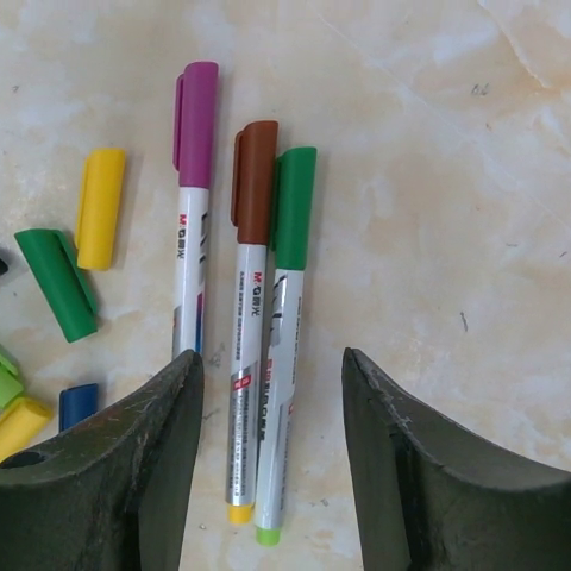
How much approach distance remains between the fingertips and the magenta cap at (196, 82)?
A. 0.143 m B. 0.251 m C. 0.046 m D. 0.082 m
D. 0.082 m
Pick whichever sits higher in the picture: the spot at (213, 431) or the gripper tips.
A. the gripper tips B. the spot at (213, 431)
A. the gripper tips
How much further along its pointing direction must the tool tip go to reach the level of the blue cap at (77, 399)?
0.006 m.
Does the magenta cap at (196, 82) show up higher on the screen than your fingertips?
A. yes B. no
A. yes
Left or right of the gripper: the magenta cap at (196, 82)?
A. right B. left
B. left
